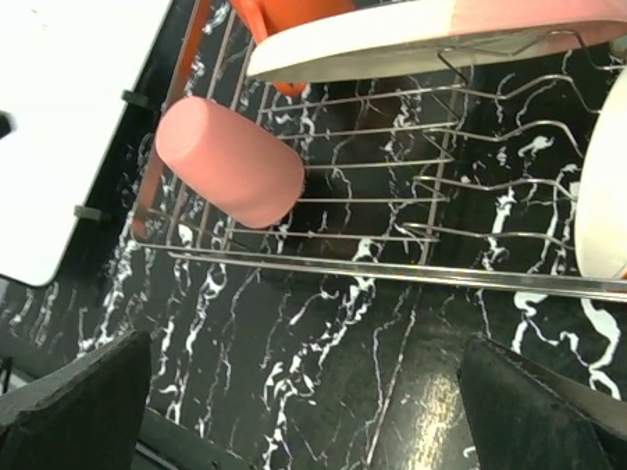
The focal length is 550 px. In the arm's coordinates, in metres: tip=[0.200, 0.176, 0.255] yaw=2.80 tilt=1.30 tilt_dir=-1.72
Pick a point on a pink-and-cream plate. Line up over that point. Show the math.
Pink-and-cream plate: pixel (527, 21)
Where the gripper would land: (523, 420)
Error right in the image ~ 0.066 m
Error up in the image ~ 0.134 m
Image right, in the arm's axes = (cos(yaw), sin(yaw)) = (cos(2.80), sin(2.80)) = (-0.942, 0.335)
Image up, in the arm's axes = (-sin(yaw), cos(yaw)) = (-0.335, -0.942)
Move = error right * image right + error up * image up = 0.066 * (-0.942, 0.335) + 0.134 * (-0.335, -0.942) = (-0.107, -0.104) m
New position = tip + move = (0.200, 0.176) + (-0.107, -0.104) = (0.093, 0.072) m
Length of the move = sqrt((-0.107)**2 + (-0.104)**2) = 0.149 m
Already lined up (within 0.02 m)? 0.149 >= 0.02, so no
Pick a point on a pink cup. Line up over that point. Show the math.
Pink cup: pixel (227, 157)
Where the gripper would land: (523, 420)
Error right in the image ~ -0.152 m
Error up in the image ~ 0.187 m
Image right, in the arm's axes = (cos(yaw), sin(yaw)) = (cos(2.80), sin(2.80)) = (-0.942, 0.335)
Image up, in the arm's axes = (-sin(yaw), cos(yaw)) = (-0.335, -0.942)
Move = error right * image right + error up * image up = -0.152 * (-0.942, 0.335) + 0.187 * (-0.335, -0.942) = (0.081, -0.227) m
New position = tip + move = (0.200, 0.176) + (0.081, -0.227) = (0.281, -0.051) m
Length of the move = sqrt(0.081**2 + (-0.227)**2) = 0.241 m
Already lined up (within 0.02 m)? 0.241 >= 0.02, so no
